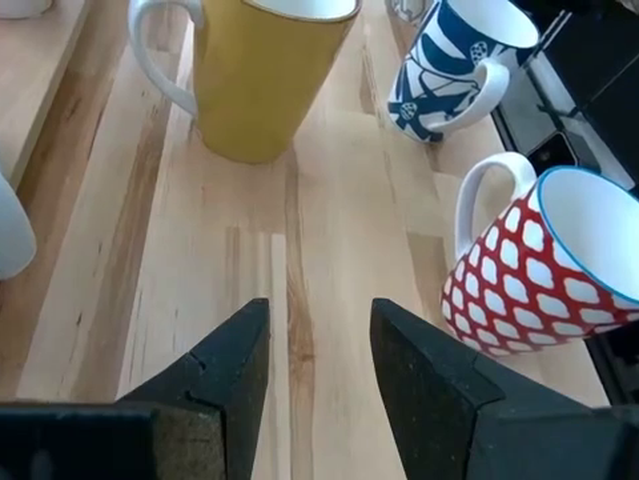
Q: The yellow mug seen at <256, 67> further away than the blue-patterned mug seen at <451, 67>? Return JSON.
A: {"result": false}
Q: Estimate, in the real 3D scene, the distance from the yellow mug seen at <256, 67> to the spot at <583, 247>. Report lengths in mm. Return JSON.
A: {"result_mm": 214}
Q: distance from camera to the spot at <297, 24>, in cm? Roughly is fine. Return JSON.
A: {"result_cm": 22}
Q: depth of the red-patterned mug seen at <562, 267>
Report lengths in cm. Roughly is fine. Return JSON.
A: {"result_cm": 21}
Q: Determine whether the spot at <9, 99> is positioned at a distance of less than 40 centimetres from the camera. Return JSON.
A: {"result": true}
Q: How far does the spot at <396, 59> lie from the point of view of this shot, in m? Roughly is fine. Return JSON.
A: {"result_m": 0.46}
